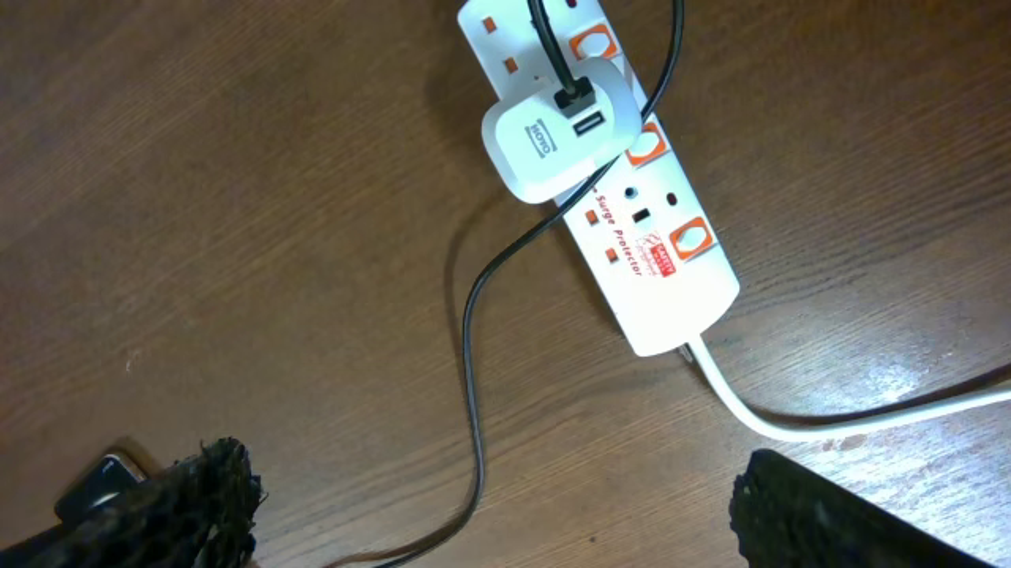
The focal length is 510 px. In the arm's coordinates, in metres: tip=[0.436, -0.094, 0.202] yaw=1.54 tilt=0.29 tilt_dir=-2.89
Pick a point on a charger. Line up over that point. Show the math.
Charger: pixel (556, 134)
Spot straight below the gripper: (533, 289)
Offset right in the picture: about 0.012 m
Offset up in the picture: about 0.080 m
Picture right, in the arm's axes = (cos(yaw), sin(yaw)) = (cos(1.54), sin(1.54)) = (0.031, 1.000)
Picture up, in the arm's axes = (-sin(yaw), cos(yaw)) = (-1.000, 0.031)
Move = offset right * picture right + offset up * picture up = 0.012 * (0.031, 1.000) + 0.080 * (-1.000, 0.031) = (-0.080, 0.014) m
Goal = tip + move = (0.436, -0.094) + (-0.080, 0.014) = (0.356, -0.080) m
Distance to move = sqrt((-0.080)^2 + 0.014^2) = 0.081 m
Already lined up (within 0.02 m)? 0.081 >= 0.02, so no
